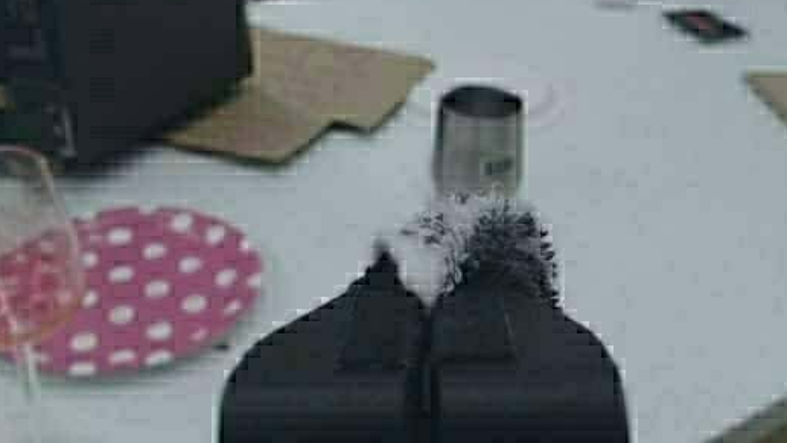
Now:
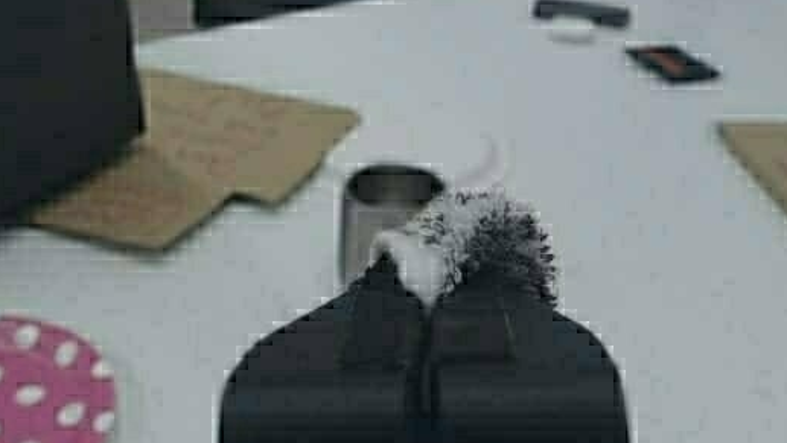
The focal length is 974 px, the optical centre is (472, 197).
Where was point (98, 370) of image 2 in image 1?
[244, 246]
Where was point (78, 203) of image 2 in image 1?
[201, 128]
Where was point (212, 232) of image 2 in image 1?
[320, 150]
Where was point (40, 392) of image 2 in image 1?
[198, 261]
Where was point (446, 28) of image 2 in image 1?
out of view
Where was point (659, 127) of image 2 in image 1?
[695, 75]
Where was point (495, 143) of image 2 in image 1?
[552, 87]
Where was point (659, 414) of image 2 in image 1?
[703, 286]
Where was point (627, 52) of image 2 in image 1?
[665, 15]
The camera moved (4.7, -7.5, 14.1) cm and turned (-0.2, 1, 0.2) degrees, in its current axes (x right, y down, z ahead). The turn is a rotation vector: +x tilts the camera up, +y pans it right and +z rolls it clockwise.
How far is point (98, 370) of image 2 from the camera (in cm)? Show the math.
Match in image 1: (244, 246)
Lens distortion: small
Without the rotation = (244, 246) rotated by (0.2, -1, -0.2) degrees = (226, 244)
Disparity in x = 226 - 98 = 128 px
Pixels from centre = 226 - 472 = -246 px
Depth = (focal length · move right - pixels from centre · move ahead) / disparity = (974 · 4.7 - (-246) · 14.1) / 128 = (4577.8 - (-3468.6)) / 128 = 8046.4 / 128 = 62.9 cm
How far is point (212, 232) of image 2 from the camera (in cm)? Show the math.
Match in image 1: (320, 150)
Lens distortion: small
Without the rotation = (320, 150) rotated by (0.2, -1, -0.2) degrees = (302, 147)
Disparity in x = 302 - 212 = 90 px
Pixels from centre = 302 - 472 = -170 px
Depth = (focal length · move right - pixels from centre · move ahead) / disparity = (974 · 4.7 - (-170) · 14.1) / 90 = (4577.8 - (-2397)) / 90 = 6974.8 / 90 = 77.5 cm
